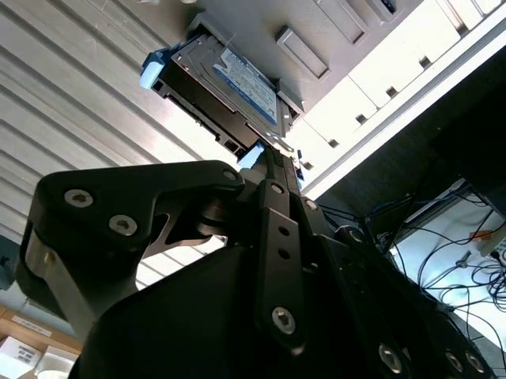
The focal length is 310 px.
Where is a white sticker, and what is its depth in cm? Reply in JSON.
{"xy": [245, 79], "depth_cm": 24.3}
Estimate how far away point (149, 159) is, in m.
0.376
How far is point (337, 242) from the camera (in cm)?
9.9
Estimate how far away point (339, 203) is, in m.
1.344
